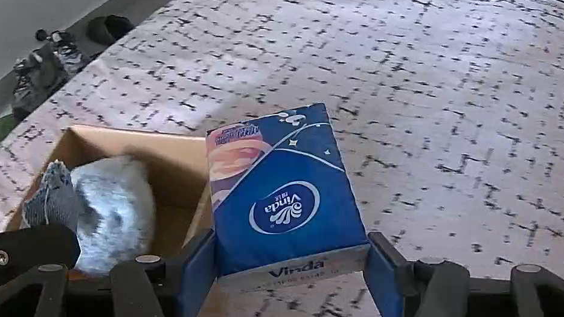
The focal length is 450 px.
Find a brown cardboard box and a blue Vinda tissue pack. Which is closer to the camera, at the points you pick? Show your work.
Brown cardboard box: pixel (175, 161), depth ~ 34.2 cm
Blue Vinda tissue pack: pixel (282, 200), depth ~ 13.9 cm
Comparison: 13.9 < 34.2
Closer to the camera: blue Vinda tissue pack
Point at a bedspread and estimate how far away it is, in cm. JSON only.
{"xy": [511, 123], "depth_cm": 41.4}
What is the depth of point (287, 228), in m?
0.132
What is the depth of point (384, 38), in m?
0.554
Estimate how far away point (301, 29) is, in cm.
58.1
